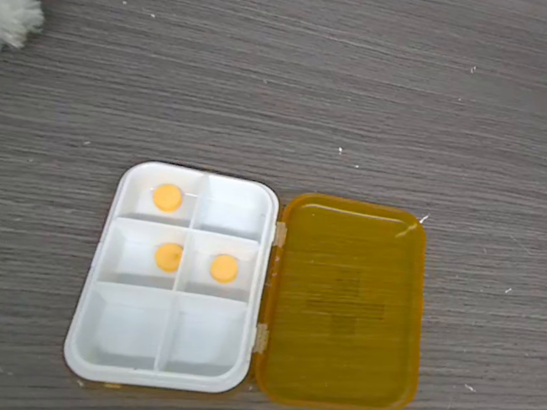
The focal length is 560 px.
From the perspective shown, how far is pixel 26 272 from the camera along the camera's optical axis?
27.6cm

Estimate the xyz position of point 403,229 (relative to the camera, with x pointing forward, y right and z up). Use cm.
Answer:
(28.7, 6.7, -1.1)

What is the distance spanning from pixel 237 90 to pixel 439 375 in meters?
0.180

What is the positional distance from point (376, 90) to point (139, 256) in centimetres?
16.3

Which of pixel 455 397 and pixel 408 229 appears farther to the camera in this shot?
pixel 408 229

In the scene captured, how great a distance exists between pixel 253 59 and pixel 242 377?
17.7 centimetres

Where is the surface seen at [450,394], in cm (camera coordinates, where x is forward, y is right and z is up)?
(25.2, 8.2, -8.5)

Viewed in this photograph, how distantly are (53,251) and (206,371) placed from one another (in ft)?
0.283

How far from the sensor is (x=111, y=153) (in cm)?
30.9

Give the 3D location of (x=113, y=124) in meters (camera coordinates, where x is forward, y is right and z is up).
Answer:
(0.317, -0.070, 0.035)

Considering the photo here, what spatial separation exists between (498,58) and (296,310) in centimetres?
22.5

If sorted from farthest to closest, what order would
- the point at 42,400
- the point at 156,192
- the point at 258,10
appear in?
the point at 258,10
the point at 156,192
the point at 42,400

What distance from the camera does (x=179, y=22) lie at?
13.99 inches

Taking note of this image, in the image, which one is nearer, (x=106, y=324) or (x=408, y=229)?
(x=106, y=324)

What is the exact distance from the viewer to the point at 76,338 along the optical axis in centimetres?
24.5

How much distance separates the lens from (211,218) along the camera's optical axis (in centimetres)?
28.0

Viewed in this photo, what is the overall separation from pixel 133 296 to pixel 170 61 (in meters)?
0.137

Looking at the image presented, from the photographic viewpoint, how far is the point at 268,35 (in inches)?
14.10

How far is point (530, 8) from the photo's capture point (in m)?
0.402

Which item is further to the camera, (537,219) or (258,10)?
(258,10)

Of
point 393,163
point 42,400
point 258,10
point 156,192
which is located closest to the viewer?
point 42,400

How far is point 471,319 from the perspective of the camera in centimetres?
27.2

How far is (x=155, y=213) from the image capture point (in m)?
0.282
